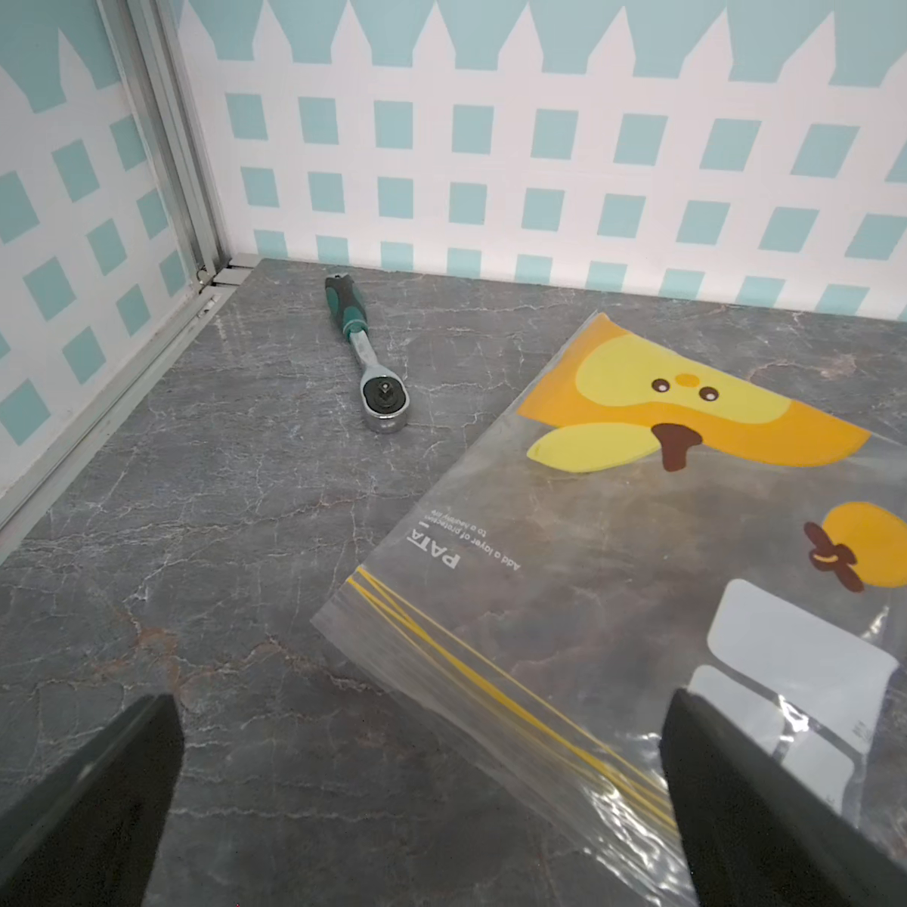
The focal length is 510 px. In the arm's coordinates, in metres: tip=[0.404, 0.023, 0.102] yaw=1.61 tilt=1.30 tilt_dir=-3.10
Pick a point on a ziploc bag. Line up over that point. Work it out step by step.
Ziploc bag: at (668, 533)
Going straight down, the gripper lands at: (412, 845)
Offset right in the picture: about 0.116 m
Offset up in the picture: about 0.108 m
Picture right, in the arm's axes = (cos(yaw), sin(yaw)) = (cos(1.61), sin(1.61)) = (-0.039, 0.999)
Picture up, in the arm's axes = (-sin(yaw), cos(yaw)) = (-0.999, -0.039)
Move = offset right * picture right + offset up * picture up = 0.116 * (-0.039, 0.999) + 0.108 * (-0.999, -0.039) = (-0.112, 0.112) m
New position = tip + move = (0.404, 0.023) + (-0.112, 0.112) = (0.292, 0.135) m
Length of the move = sqrt((-0.112)^2 + 0.112^2) = 0.158 m
Lined up already (within 0.02 m)? 0.158 >= 0.02, so no
